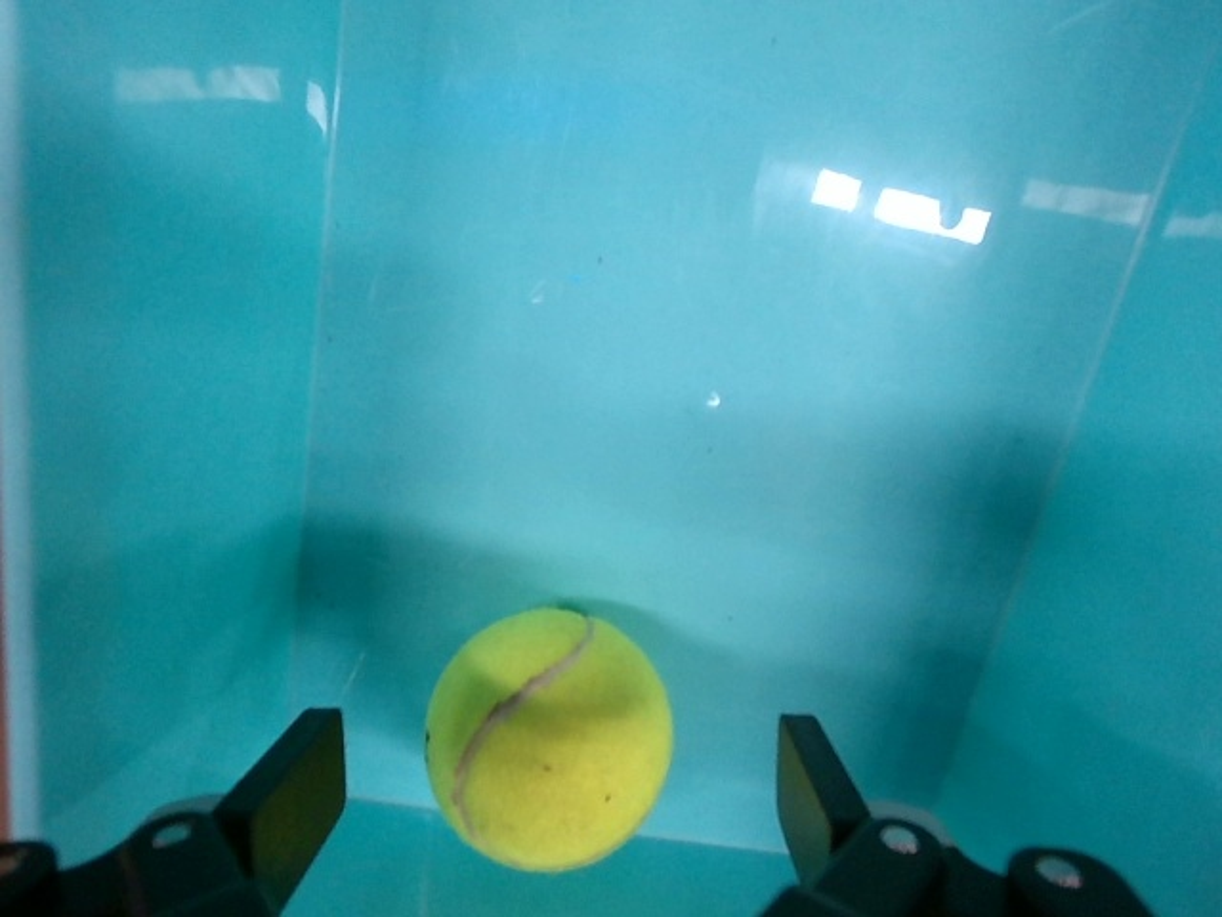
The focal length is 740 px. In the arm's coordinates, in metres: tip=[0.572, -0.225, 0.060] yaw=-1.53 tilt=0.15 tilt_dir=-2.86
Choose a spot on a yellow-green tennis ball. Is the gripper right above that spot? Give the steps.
Yellow-green tennis ball: at (548, 736)
Spot straight below the gripper: (567, 716)
Offset right in the image ≈ -0.004 m
Offset up in the image ≈ -0.004 m
Image right, in the arm's axes = (cos(yaw), sin(yaw)) = (cos(-1.53), sin(-1.53)) = (0.041, -0.999)
Image up, in the arm's axes = (-sin(yaw), cos(yaw)) = (0.999, 0.041)
Move = offset right × image right + offset up × image up = -0.004 × (0.041, -0.999) + (-0.004) × (0.999, 0.041) = (-0.004, 0.004) m
Target = tip + move = (0.572, -0.225) + (-0.004, 0.004) = (0.568, -0.221) m
Length of the move = √((-0.004)² + 0.004²) = 0.006 m
Lined up (within 0.02 m)? 0.006 < 0.02, so yes
